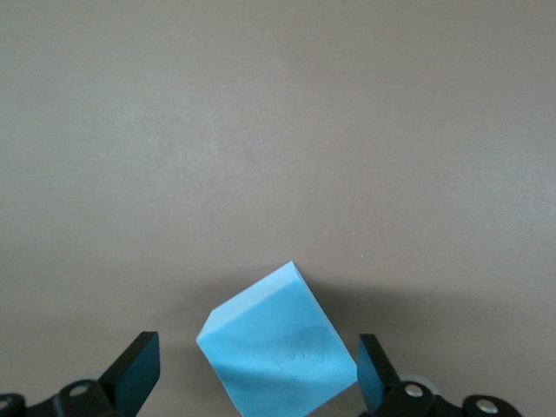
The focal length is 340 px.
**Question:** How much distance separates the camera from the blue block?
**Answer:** It's 15.7 centimeters away.

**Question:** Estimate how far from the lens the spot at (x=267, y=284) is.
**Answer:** Roughly 18.5 centimeters from the viewpoint.

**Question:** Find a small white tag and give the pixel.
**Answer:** This image doesn't seem to have a small white tag in it.

